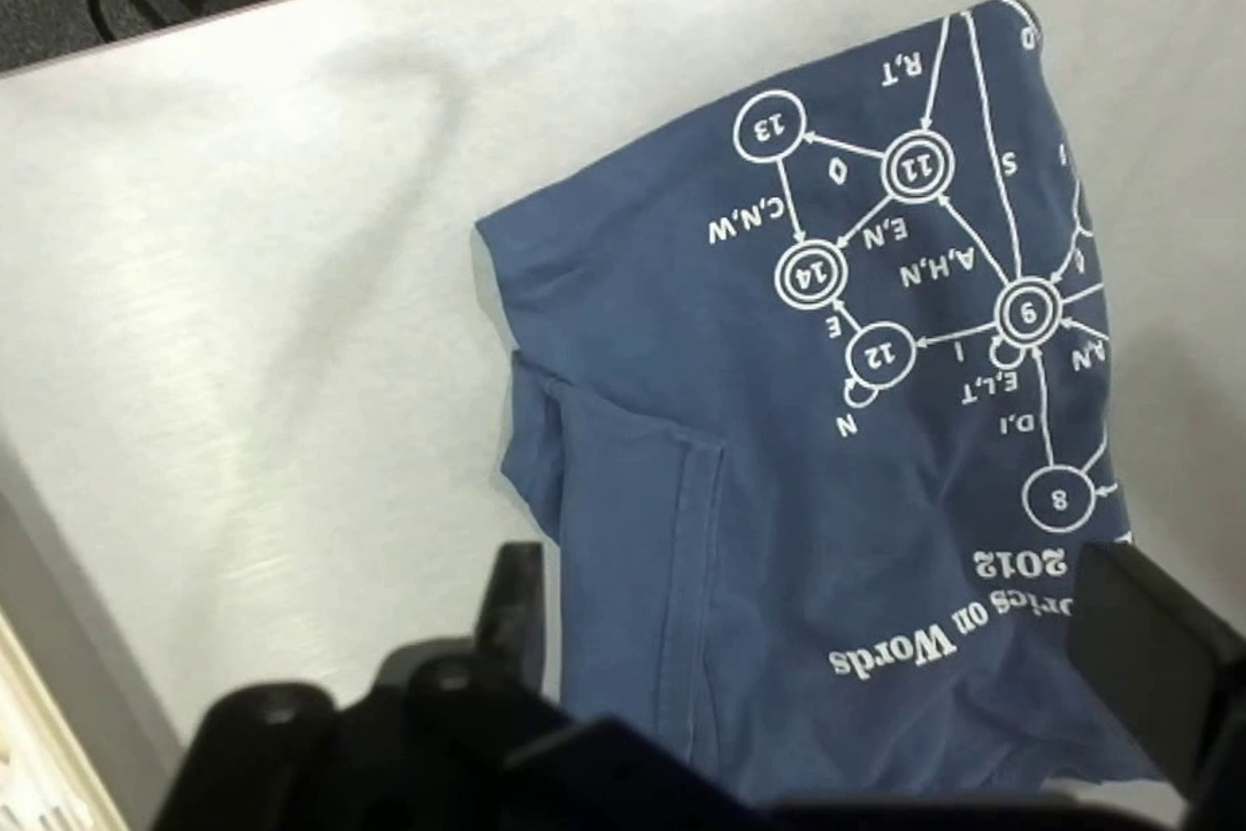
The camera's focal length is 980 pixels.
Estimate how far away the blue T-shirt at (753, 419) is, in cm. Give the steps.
True size: about 23.8 cm
Endpoints: (509, 445), (1106, 382)
Apparent size = sqrt((1106 - 509)^2 + (445 - 382)^2) = 600 px
Depth = focal length * true size / apparent size = 980 * 23.8 / 600 = 38.9 cm
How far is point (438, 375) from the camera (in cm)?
40.5
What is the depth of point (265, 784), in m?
0.10
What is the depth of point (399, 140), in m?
0.39
